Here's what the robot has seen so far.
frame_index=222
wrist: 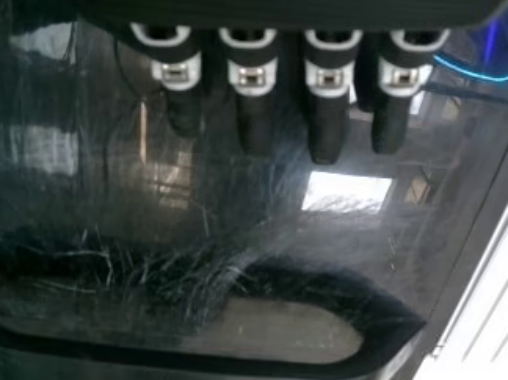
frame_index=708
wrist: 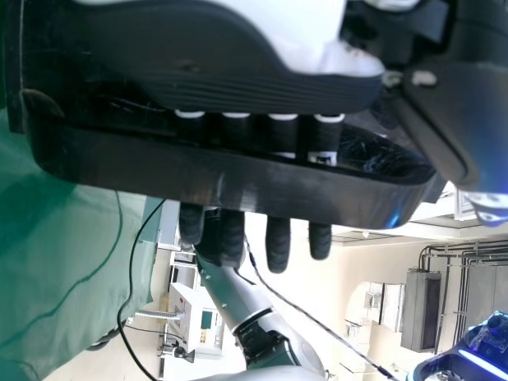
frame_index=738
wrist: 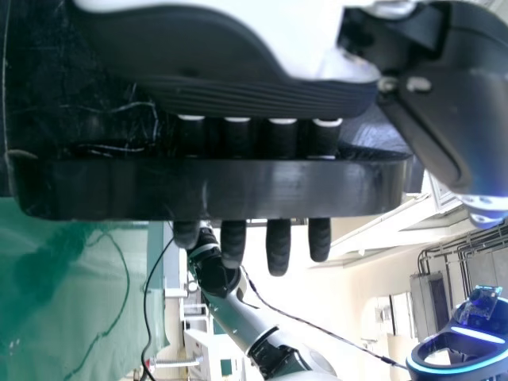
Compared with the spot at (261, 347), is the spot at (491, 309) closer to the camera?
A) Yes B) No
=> A
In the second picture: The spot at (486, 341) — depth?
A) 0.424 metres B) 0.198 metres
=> B
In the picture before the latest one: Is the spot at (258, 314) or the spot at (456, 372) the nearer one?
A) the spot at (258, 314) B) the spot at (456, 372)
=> B
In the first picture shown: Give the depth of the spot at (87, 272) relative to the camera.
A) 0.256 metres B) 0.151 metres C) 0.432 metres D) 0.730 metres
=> A
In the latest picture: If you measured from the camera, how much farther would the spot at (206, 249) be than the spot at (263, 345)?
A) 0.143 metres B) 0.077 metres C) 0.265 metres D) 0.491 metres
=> A
